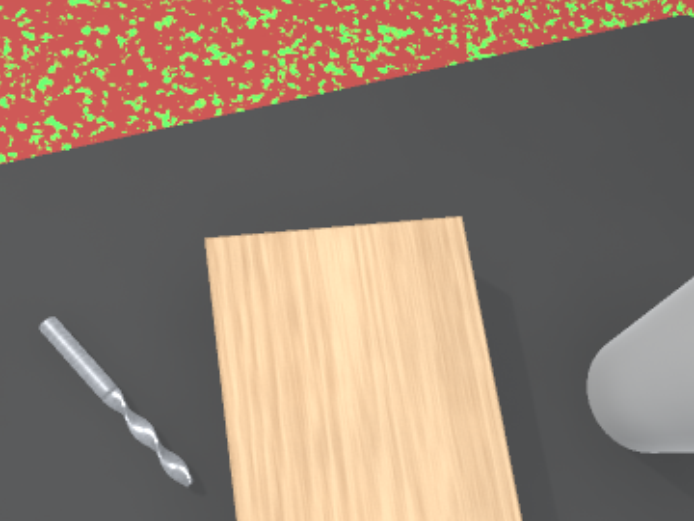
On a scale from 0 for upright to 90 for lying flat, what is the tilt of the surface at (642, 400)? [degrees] 5°.
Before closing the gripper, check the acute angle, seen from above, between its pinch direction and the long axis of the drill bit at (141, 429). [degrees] 46°.
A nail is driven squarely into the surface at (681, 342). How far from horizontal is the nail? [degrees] 5°.
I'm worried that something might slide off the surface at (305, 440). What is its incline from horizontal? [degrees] 0°.
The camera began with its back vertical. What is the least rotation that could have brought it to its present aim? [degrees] 69°.
